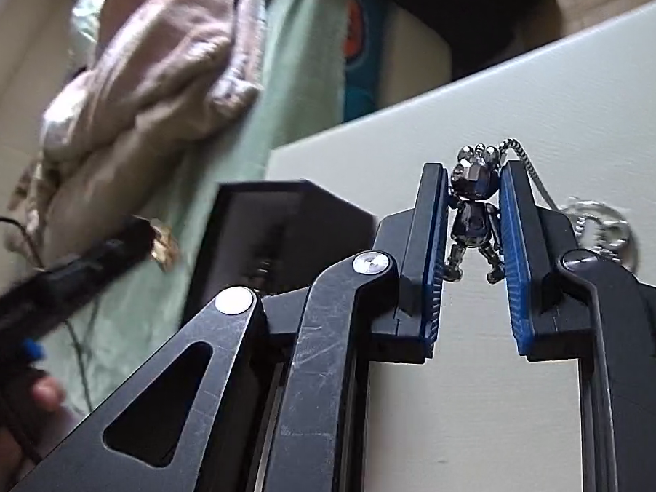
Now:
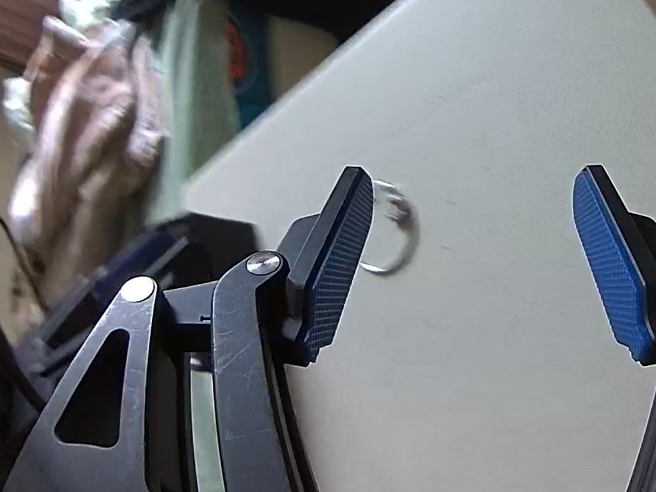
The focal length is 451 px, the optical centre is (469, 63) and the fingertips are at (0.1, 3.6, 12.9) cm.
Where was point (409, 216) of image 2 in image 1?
[629, 245]
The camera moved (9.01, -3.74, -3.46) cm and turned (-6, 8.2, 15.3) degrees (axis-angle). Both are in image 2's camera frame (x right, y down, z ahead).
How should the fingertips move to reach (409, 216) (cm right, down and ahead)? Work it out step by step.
In image 1: (629, 245)
Lens distortion: too large to triangulate
Depth: about 22.6 cm
Right of the camera: about -3.2 cm
Down from the camera: about 8.1 cm
Offset = (right, down, depth) - fingertips = (-3.2, 8.1, 22.6) - (0.1, 3.6, 12.9) = (-3.3, 4.5, 9.7) cm
Would closing now pinch that exact spot? no
